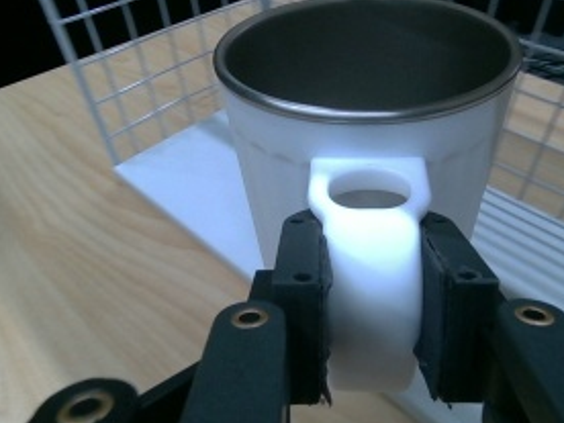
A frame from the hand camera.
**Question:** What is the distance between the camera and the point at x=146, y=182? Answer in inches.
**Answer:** 12.1in from the camera.

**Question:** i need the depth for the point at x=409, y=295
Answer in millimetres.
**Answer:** Looks like 81mm.

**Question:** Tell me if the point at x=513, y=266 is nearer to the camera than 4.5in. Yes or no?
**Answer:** no

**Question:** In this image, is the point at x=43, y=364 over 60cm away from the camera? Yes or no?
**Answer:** no

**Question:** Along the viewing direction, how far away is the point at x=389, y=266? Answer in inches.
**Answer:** I'd say 3.2in.

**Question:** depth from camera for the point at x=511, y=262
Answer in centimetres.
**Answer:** Somewhere near 23.7cm.

